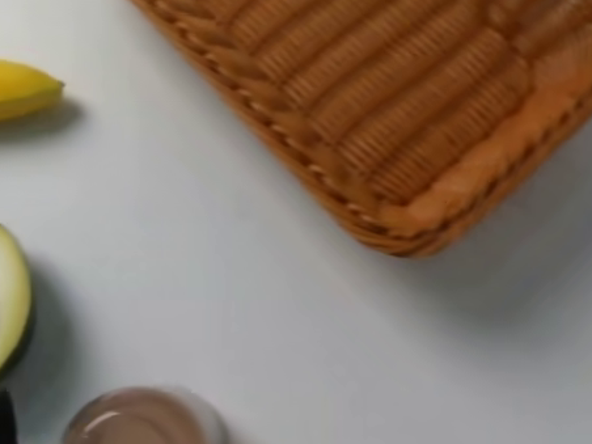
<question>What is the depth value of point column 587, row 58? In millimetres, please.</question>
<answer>Close to 434 mm.</answer>
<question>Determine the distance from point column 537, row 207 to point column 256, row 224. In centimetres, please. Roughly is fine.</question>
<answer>17 cm or so.</answer>
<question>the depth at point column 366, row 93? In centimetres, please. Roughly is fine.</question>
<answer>Its depth is about 47 cm.</answer>
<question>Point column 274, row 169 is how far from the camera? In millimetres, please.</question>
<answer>It's 468 mm away.</answer>
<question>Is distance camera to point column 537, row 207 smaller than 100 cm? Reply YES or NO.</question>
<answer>YES</answer>
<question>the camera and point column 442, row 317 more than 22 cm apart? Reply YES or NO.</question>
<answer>YES</answer>
